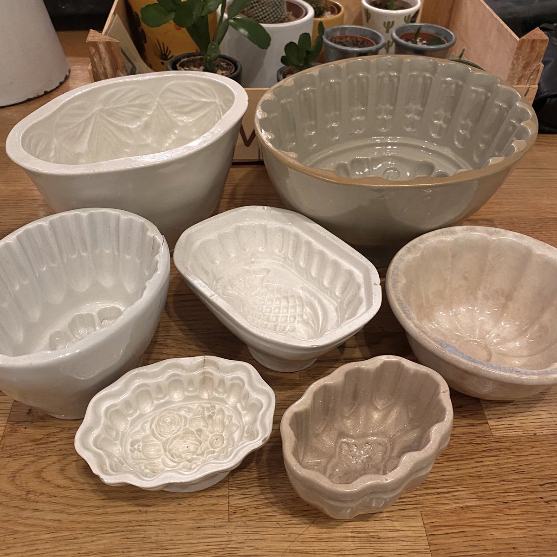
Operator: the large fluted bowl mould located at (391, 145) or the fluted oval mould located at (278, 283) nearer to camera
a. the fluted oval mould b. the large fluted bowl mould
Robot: a.
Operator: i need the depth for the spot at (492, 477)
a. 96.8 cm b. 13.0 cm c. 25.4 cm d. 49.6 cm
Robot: d.
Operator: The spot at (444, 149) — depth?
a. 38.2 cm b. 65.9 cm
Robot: b.
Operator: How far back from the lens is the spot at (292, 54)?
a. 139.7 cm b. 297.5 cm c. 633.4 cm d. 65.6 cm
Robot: d.
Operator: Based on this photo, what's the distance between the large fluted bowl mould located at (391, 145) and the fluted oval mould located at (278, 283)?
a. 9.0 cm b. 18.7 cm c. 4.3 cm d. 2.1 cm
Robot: b.
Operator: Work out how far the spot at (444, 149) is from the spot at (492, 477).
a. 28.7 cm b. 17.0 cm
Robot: a.
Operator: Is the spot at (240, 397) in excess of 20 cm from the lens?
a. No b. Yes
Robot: b.
